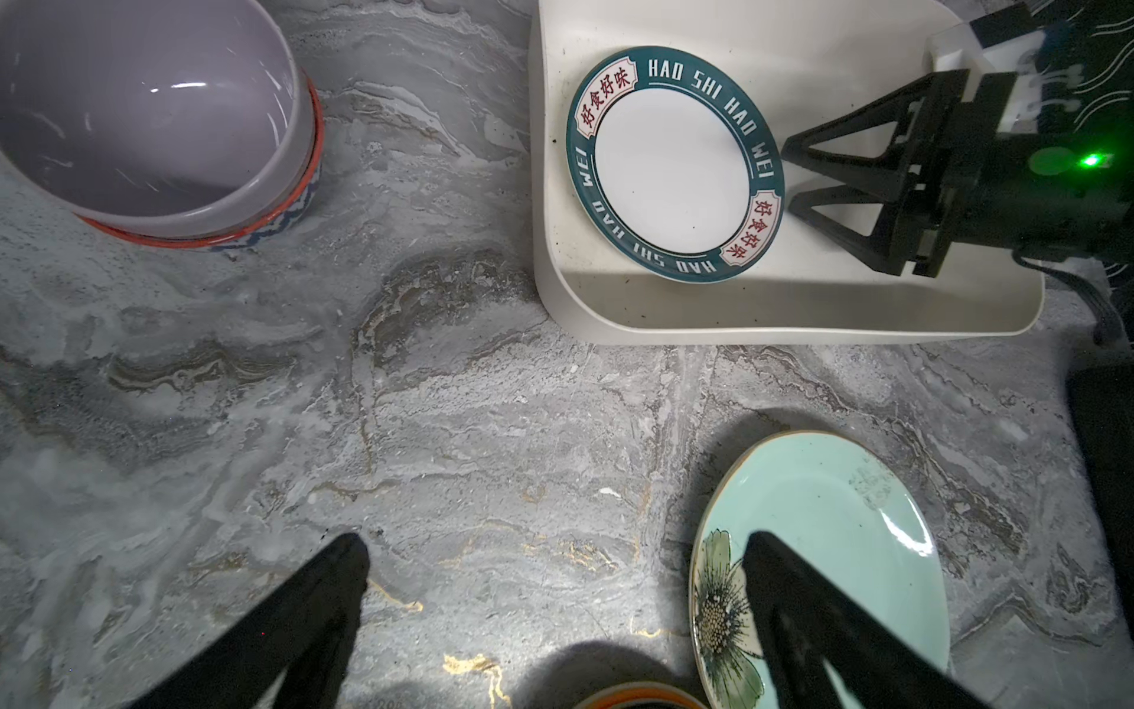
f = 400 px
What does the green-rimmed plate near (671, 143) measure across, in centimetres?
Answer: Approximately 18.3 cm.
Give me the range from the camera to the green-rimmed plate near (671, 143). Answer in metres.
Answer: Approximately 0.324 m.
